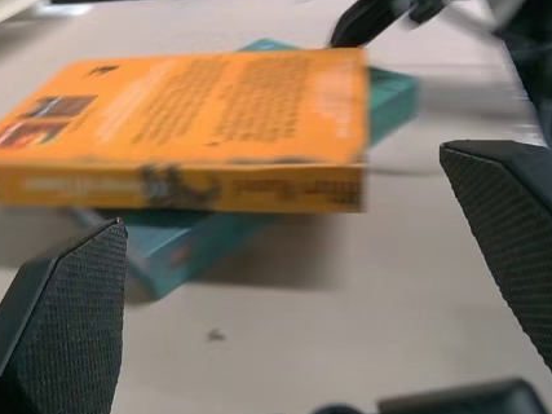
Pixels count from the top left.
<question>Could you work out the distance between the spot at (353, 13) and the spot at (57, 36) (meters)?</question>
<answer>Approximately 0.442 m</answer>
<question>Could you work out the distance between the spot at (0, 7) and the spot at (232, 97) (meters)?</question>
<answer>Approximately 0.423 m</answer>
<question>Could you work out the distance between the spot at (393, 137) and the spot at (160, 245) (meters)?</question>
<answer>Approximately 0.213 m</answer>
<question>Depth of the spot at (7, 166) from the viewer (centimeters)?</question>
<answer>Approximately 26.2 cm</answer>
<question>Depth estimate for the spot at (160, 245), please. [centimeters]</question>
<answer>Approximately 24.5 cm</answer>
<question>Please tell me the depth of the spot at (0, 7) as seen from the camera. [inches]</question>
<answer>Approximately 22.0 in</answer>
